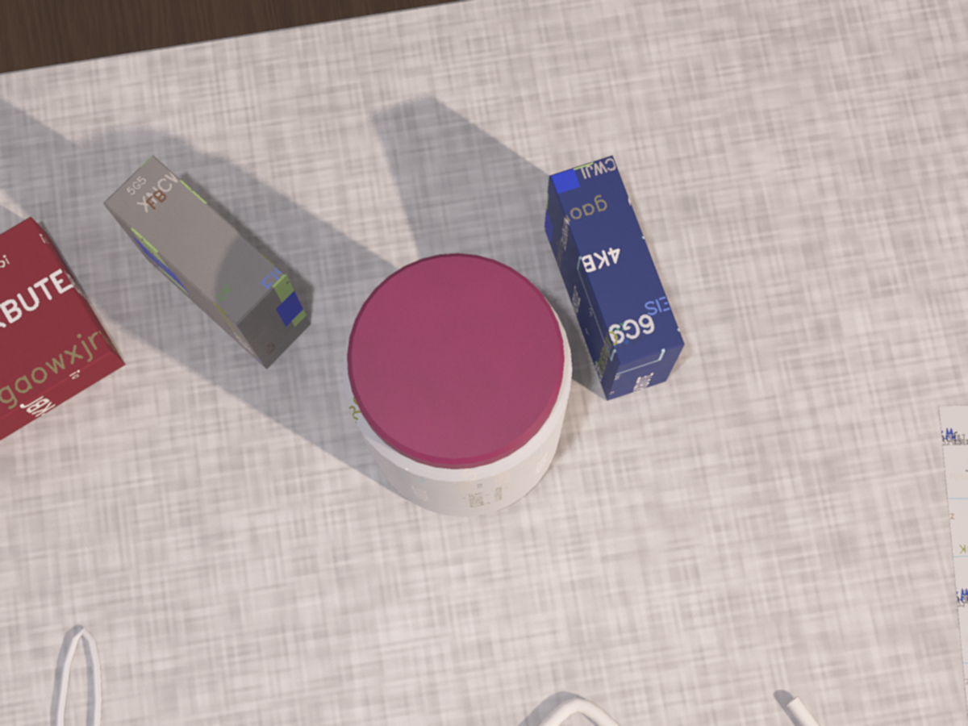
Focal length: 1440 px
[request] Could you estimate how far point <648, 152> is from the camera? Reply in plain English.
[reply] Maybe 69.5 cm.
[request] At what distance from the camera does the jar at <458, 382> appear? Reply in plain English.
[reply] Its depth is about 53.7 cm.
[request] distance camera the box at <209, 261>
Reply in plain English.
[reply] The box at <209, 261> sits about 60.0 cm away.
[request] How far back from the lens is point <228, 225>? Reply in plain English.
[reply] 60.3 cm, roughly.
